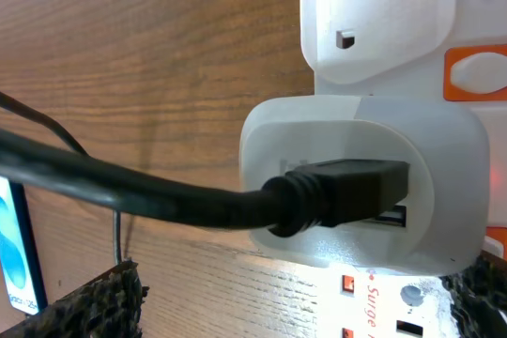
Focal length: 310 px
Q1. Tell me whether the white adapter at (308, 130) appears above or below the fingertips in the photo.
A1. Above.

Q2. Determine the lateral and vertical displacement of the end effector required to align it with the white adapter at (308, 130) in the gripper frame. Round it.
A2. 0 in to the right, 2 in up.

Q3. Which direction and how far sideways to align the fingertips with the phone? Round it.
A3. 11 in to the left.

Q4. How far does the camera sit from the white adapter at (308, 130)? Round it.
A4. 3 in.

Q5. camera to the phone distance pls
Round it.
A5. 12 in.

